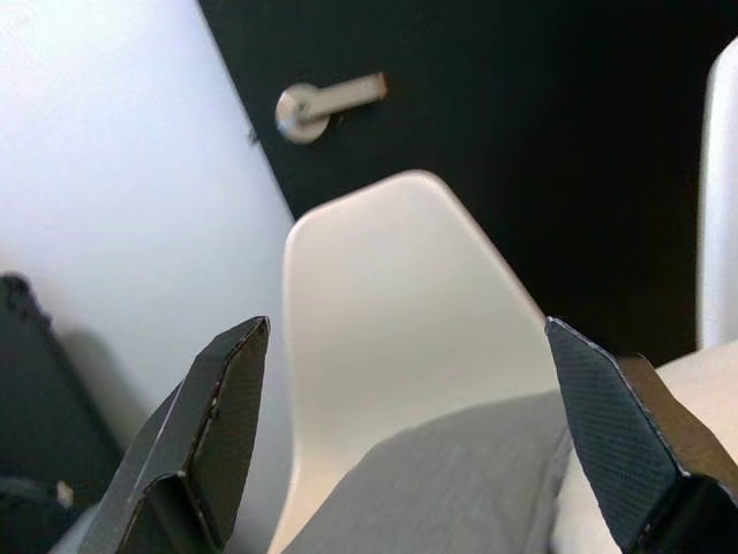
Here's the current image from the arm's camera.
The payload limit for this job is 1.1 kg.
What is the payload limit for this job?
1.1 kg
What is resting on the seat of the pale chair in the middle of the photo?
A grey, soft-looking item is on the pale chair.
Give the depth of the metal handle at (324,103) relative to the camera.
61.0 cm
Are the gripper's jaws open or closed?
Open
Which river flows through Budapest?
The Danube
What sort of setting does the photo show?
Indoors, near a dark door
